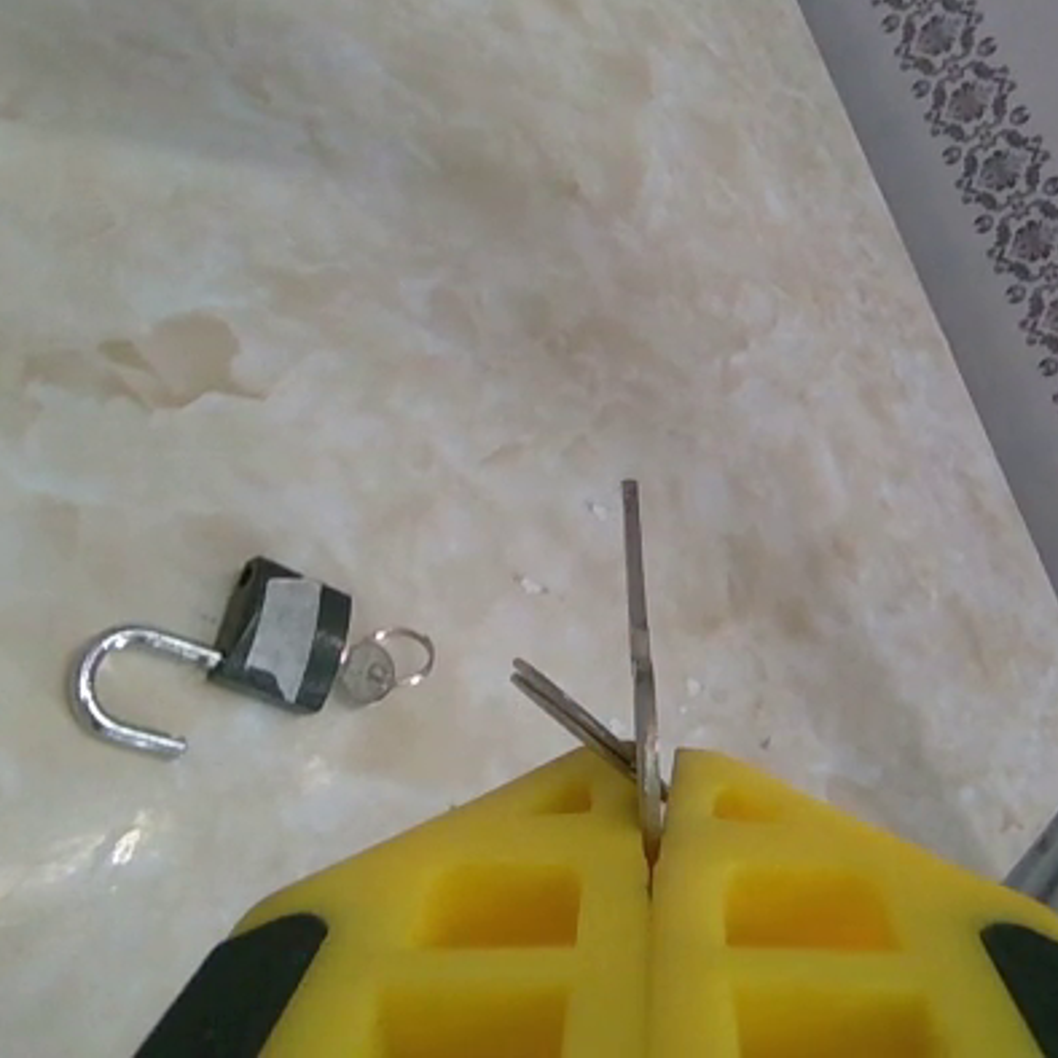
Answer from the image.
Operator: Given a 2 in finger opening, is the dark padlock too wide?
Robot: No.
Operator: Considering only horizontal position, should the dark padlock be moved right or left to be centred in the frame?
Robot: Right.
